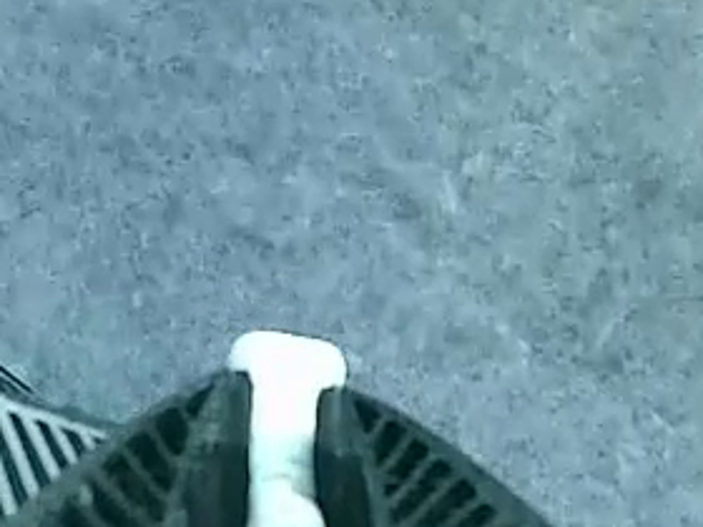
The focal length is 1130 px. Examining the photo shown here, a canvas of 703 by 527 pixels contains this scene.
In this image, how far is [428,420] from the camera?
23.0 cm

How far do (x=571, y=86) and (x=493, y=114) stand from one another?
0.02m

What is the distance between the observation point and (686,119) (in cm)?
23.3

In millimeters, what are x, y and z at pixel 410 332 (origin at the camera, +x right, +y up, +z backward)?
(12, -14, -233)

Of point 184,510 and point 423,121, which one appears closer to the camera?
point 184,510

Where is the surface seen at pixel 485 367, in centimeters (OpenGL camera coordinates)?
(2.7, -2.1, -23.1)

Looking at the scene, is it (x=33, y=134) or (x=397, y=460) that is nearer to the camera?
(x=397, y=460)

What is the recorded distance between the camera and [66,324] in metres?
0.24

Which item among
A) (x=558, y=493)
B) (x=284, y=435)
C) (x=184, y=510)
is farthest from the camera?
(x=558, y=493)

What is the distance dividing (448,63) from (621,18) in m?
0.04

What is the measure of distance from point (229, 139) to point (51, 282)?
0.05 metres

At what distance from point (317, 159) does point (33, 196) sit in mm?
61

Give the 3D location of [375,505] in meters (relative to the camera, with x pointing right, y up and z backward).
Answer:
(0.002, -0.023, -0.110)

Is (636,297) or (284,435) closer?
(284,435)

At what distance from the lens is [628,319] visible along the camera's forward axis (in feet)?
0.75

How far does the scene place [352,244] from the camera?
0.772 ft

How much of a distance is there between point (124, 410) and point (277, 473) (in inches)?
4.62

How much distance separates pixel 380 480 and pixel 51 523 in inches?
1.26

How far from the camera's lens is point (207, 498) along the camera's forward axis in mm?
113

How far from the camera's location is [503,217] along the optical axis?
234 mm

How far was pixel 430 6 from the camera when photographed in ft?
0.79

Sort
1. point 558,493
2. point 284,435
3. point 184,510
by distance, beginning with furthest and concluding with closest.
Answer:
1. point 558,493
2. point 284,435
3. point 184,510

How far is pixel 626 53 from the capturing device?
9.29 inches
